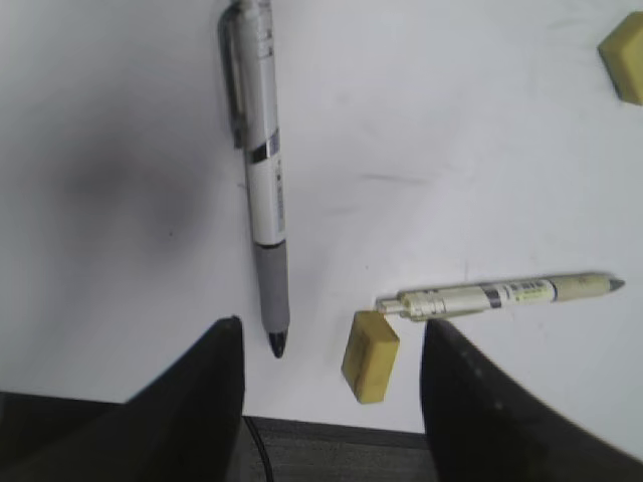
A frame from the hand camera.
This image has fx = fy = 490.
[INFO] real length of the yellow eraser at (374, 341): 3.8cm
[INFO] distance between the yellow eraser at (374, 341) and the silver pen at (246, 42): 12.5cm
[INFO] width (the yellow eraser at (374, 341)): 2.2cm
[INFO] the yellow eraser at (374, 341) z distance from camera: 20.4cm
[INFO] camera depth of the silver pen at (246, 42): 14.9cm
